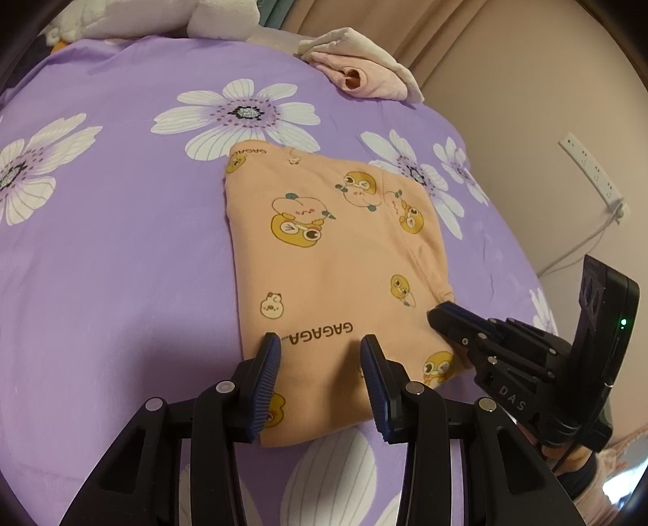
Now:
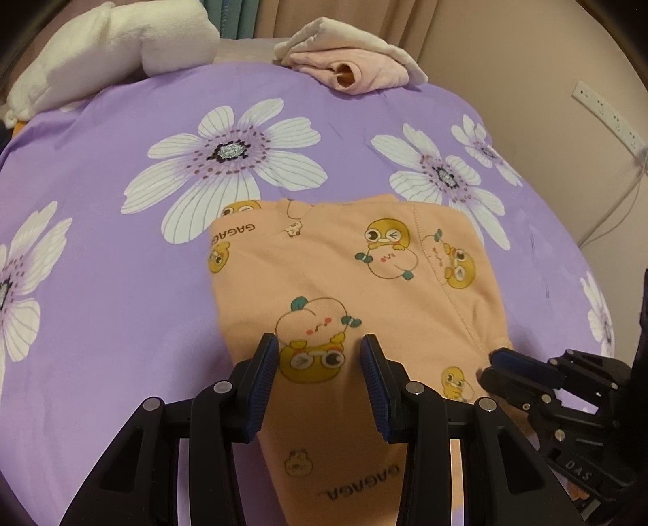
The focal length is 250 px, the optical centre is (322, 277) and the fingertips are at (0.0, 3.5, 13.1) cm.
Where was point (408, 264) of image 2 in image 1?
[373, 201]
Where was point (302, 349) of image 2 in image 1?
[291, 221]
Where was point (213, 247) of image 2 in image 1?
[233, 157]
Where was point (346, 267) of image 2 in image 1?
[327, 190]
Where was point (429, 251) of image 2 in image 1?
[389, 202]
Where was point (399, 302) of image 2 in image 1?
[362, 221]
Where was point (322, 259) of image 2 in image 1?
[312, 181]
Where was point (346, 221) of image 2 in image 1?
[332, 166]
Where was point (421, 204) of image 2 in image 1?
[389, 172]
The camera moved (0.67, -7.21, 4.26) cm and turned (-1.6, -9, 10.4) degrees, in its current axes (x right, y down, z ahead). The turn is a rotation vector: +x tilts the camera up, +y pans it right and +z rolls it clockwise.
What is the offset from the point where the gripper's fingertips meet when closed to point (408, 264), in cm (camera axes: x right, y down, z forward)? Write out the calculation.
Same point in image 1: (373, 201)
Lens distortion: small
Corrected for the turn = (373, 201) rotated by (1.6, 9, -10.4) degrees = (400, 178)
Disparity in y = 178 − 264 = -86 px
Pixels from centre = 178 − 277 = -99 px
Depth = (focal length × move down − pixels from centre × move ahead) ÷ disparity = (250 × (-7.21) − (-99) × 4.26) ÷ (-86) = (-1802.5 − (-421.74)) ÷ (-86) = -1380.76 ÷ (-86) = 16.1 cm
Right of the camera ≈ 5.7 cm
Down from the camera ≈ -0.9 cm
Offset = (right, down, depth) − fingertips = (5.7, -0.9, 16.1) − (0.0, 3.5, 13.1) = (5.7, -4.4, 3.0) cm
Between the fingers? no
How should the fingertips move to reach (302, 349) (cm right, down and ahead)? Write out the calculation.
Same point in image 1: (291, 221)
Lens distortion: small
Corrected for the turn = (291, 221) rotated by (1.6, 9, -10.4) degrees = (320, 217)
Disparity in y = 217 − 349 = -132 px
Pixels from centre = 217 − 277 = -60 px
Depth = (focal length × move down − pixels from centre × move ahead) ÷ disparity = (250 × (-7.21) − (-60) × 4.26) ÷ (-132) = (-1802.5 − (-255.6)) ÷ (-132) = -1546.9 ÷ (-132) = 11.7 cm
Right of the camera = (x − centre x) × depth ÷ focal length = (302 − 322) × 11.7 ÷ 250 = -0.9 cm
Down from the camera = (y − centre y) × depth ÷ focal length = (349 − 277) × 11.7 ÷ 250 = 3.4 cm
Offset = (right, down, depth) − fingertips = (-0.9, 3.4, 11.7) − (0.0, 3.5, 13.1) = (-0.9, -0.1, -1.4) cm
Between the fingers? yes
